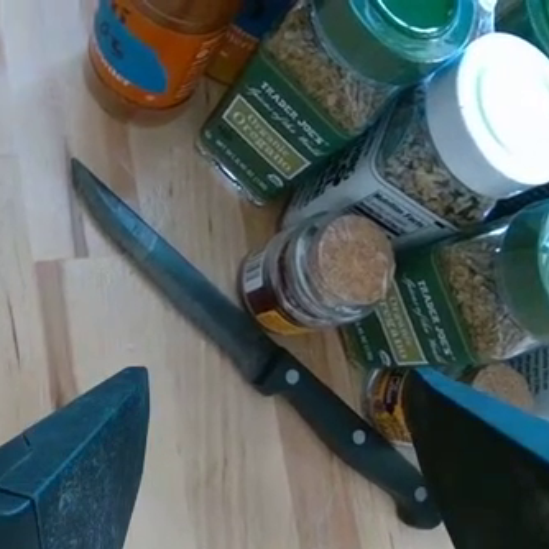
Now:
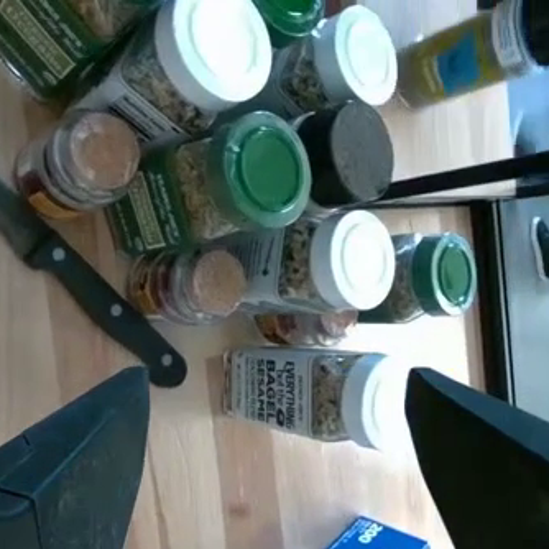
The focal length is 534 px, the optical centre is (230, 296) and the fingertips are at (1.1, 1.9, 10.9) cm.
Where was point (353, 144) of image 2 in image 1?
out of view
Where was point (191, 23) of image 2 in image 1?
[480, 96]
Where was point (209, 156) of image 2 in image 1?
[513, 260]
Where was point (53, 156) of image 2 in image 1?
[295, 271]
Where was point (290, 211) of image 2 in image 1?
out of view
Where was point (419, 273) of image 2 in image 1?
out of view
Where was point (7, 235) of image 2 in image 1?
[235, 360]
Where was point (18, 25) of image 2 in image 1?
[244, 130]
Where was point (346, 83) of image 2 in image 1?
out of view
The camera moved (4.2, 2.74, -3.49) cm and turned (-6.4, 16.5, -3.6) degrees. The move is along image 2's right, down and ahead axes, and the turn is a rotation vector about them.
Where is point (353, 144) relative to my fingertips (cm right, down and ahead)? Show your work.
Match in image 1: out of view, so can't triangulate
Depth by eye ~ 22.9 cm
Right of the camera = (x - centre x) * depth / focal length = (353 - 230) * 22.9 / 534 = 5.3 cm
Down from the camera = (y - centre y) * depth / focal length = (144 - 296) * 22.9 / 534 = -6.5 cm
From the fingertips = (right, down, depth) - fingertips = (5.3, -6.5, 22.9) - (1.1, 1.9, 10.9) = (4.2, -8.4, 12.0) cm
Is that point where the fingertips would close? no
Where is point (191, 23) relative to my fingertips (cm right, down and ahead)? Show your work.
Match in image 1: (480, 96)
Lens distortion: small
With the camera's turn undone = (480, 96) rotated by (6.4, -16.5, 3.6) degrees = (330, 57)
Shift in x = 330 - 191 = 139 px
Pixels from centre = 330 - 230 = 100 px
Depth = (focal length * move right - pixels from centre * move ahead) / shift = (534 * 4.2 - 100 * (-3.49)) / 139 = (2242.8 - (-349)) / 139 = 2591.8 / 139 = 18.6 cm
Right of the camera = (x - centre x) * depth / focal length = (191 - 230) * 18.6 / 534 = -1.4 cm
Down from the camera = (y - centre y) * depth / focal length = (23 - 296) * 18.6 / 534 = -9.5 cm
From the fingertips = (right, down, depth) - fingertips = (-1.4, -9.5, 18.6) - (1.1, 1.9, 10.9) = (-2.5, -11.4, 7.7) cm
Is that point where the fingertips would close? no
